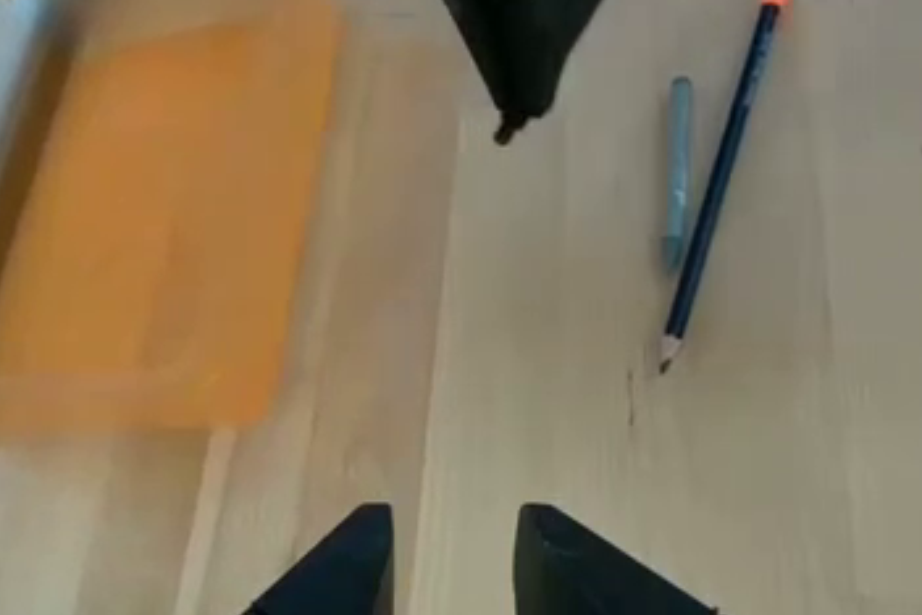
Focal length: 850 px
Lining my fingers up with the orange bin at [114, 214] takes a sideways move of 5.8 in left.
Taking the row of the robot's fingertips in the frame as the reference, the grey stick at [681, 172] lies above it.
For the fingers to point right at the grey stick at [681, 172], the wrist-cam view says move up.
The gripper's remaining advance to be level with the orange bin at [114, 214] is 13.4 in.
